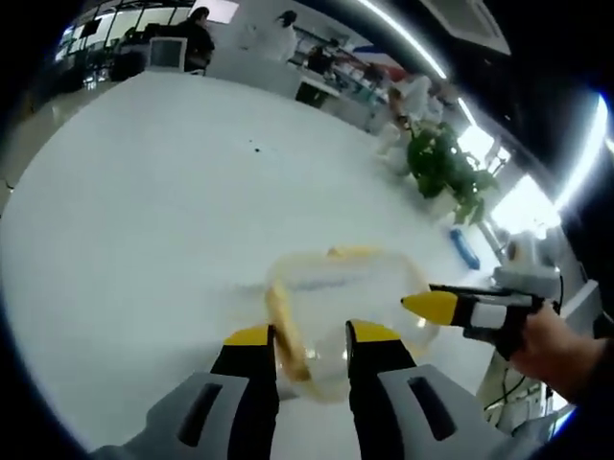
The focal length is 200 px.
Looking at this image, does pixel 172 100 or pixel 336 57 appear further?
pixel 336 57

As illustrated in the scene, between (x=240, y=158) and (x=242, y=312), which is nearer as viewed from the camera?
(x=242, y=312)

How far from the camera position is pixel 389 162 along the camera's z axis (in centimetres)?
75.1

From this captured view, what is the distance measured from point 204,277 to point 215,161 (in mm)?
191

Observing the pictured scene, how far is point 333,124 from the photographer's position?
0.80m

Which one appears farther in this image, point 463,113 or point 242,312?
point 463,113

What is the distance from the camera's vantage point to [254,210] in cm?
25.2

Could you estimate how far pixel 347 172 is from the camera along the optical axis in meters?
0.48

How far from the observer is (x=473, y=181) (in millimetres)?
485

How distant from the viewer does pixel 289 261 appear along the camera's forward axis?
228 mm

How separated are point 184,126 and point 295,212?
0.931ft

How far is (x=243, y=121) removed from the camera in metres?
0.41

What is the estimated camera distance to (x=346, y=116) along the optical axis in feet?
7.90

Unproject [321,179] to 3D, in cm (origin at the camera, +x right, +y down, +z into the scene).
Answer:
(1.8, -9.9, 38.9)

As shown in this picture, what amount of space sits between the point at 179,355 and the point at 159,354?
0.059 feet

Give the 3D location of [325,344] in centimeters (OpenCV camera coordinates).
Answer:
(1.2, 10.8, 17.2)

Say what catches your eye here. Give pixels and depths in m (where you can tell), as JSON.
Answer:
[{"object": "clear plastic food container", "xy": [343, 309]}, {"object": "white table", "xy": [143, 219], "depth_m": 0.162}]

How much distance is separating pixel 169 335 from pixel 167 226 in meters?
0.11
